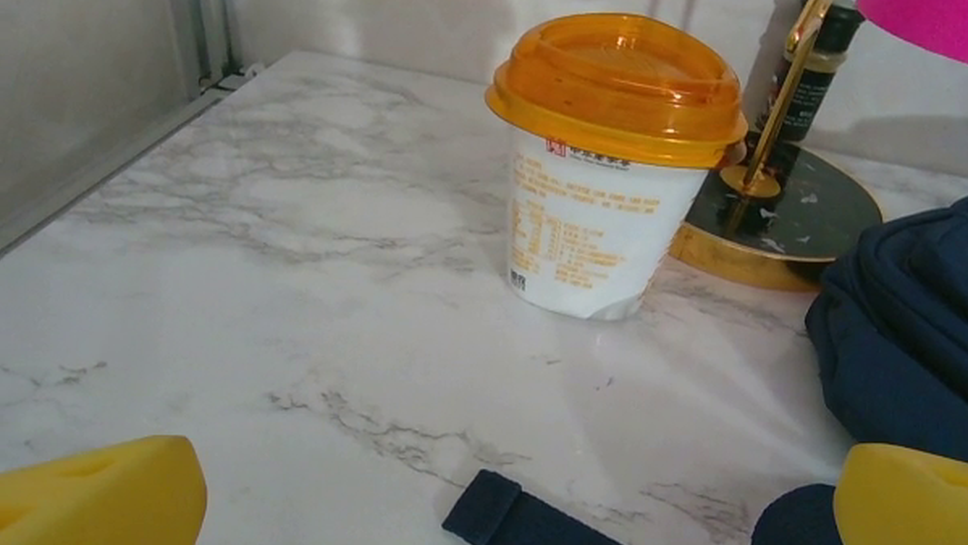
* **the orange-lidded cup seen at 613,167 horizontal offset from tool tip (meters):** 0.032 right
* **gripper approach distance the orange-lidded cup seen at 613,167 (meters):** 0.150
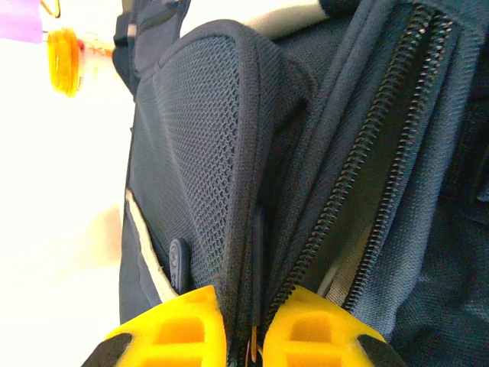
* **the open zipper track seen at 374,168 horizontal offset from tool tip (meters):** 0.038 right
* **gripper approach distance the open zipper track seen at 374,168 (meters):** 0.014
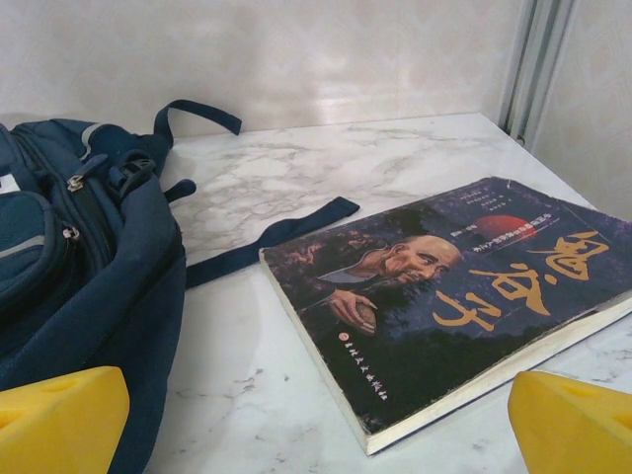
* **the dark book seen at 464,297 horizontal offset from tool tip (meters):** 0.082 right
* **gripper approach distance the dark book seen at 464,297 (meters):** 0.116
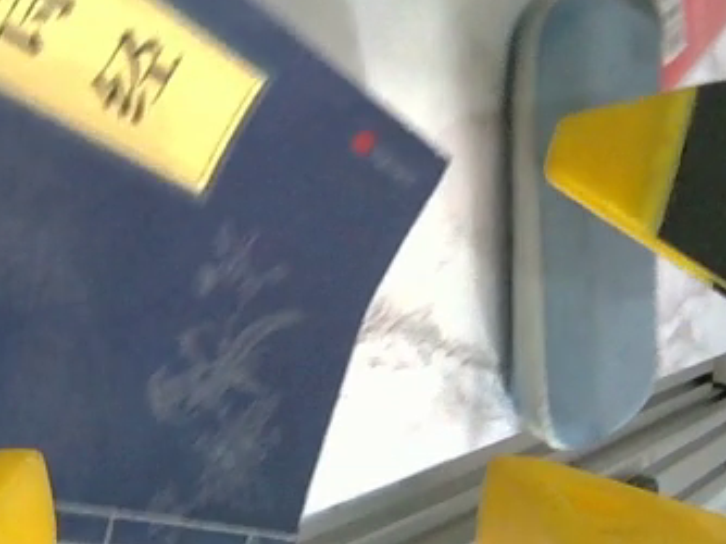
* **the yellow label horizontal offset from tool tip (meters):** 0.042 left
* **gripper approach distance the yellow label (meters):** 0.090
